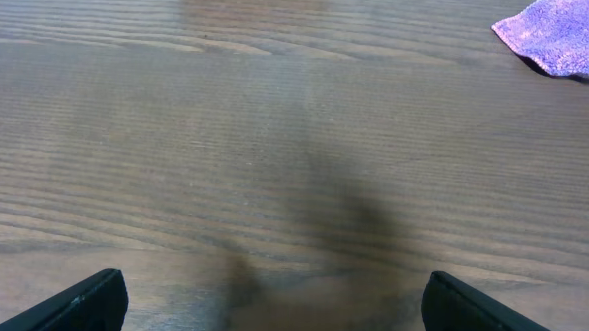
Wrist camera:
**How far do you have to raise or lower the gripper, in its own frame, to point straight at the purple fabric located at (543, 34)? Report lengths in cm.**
5.6 up

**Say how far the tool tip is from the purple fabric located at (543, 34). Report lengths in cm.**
33.3

